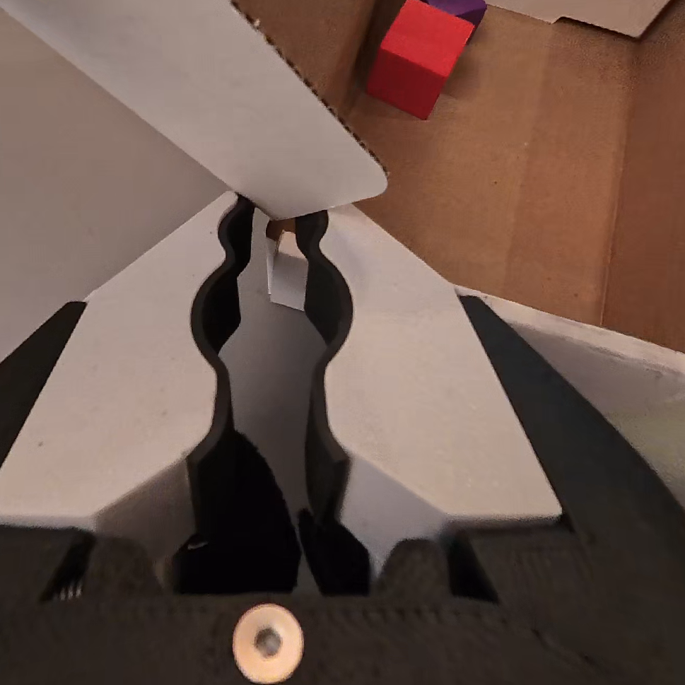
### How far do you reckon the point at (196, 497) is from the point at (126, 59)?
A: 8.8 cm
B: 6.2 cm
B

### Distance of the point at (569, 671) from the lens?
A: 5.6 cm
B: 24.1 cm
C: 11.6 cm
A

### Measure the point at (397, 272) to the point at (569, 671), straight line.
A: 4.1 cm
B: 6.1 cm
B

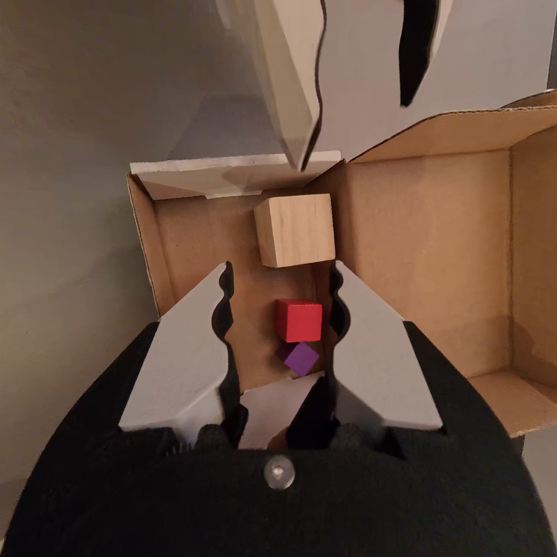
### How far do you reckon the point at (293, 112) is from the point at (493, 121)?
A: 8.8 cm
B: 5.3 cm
A

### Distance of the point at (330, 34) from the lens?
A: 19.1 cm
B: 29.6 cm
A

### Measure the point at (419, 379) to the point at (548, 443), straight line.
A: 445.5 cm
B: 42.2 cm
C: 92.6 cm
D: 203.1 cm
B

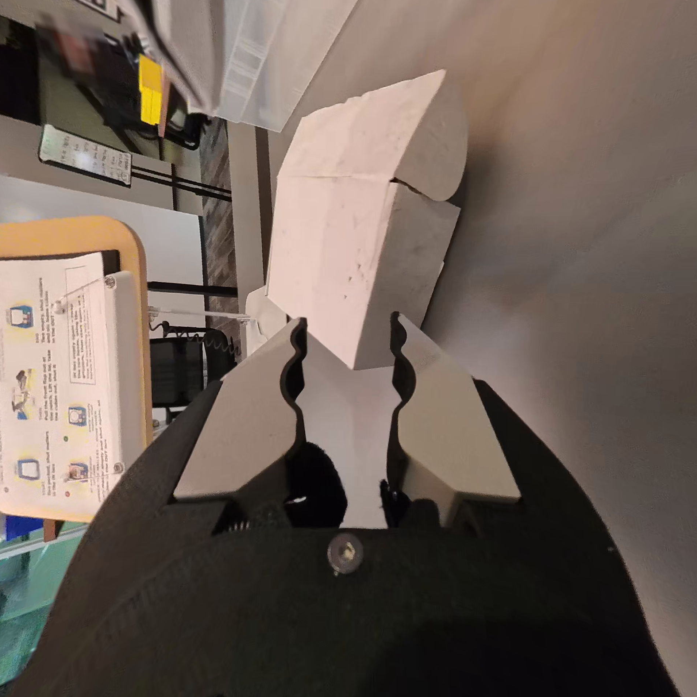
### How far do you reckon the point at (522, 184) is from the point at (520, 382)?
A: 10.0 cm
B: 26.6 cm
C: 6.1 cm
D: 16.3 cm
A

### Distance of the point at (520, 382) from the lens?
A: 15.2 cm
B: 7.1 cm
A

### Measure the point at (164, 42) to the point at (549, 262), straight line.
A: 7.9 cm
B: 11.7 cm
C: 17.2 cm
C

